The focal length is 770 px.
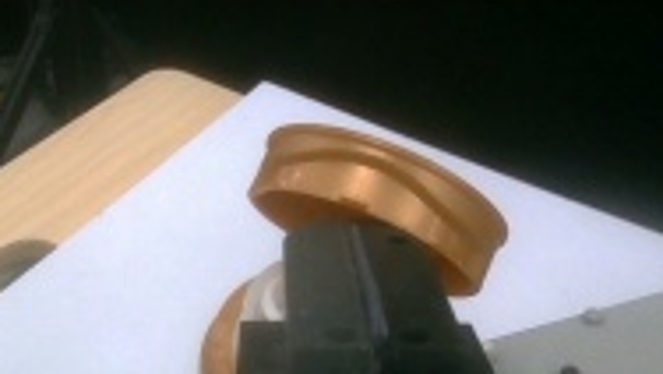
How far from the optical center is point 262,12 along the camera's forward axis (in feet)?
3.715

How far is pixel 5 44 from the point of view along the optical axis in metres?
1.677

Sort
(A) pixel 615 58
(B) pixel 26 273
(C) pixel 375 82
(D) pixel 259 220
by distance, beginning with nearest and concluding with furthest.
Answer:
(B) pixel 26 273 → (D) pixel 259 220 → (A) pixel 615 58 → (C) pixel 375 82

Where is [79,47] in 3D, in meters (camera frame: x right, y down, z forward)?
(-0.483, -0.265, 1.445)

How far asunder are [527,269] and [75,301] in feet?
0.911

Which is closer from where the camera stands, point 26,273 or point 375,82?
point 26,273

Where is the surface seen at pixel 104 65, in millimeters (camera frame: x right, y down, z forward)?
(-450, -239, 1495)

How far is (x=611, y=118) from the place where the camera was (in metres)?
0.916

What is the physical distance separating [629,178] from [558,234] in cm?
46.3

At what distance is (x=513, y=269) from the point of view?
49.1 centimetres

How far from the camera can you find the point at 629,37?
0.864m

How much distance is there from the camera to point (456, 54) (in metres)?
0.987

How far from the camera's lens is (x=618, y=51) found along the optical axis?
2.877 ft

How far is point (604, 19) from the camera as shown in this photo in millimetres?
868

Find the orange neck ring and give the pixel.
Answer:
(230,340)

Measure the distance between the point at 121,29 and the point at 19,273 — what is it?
100.8 cm

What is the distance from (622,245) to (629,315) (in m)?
0.357

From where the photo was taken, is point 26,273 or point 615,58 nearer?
point 26,273
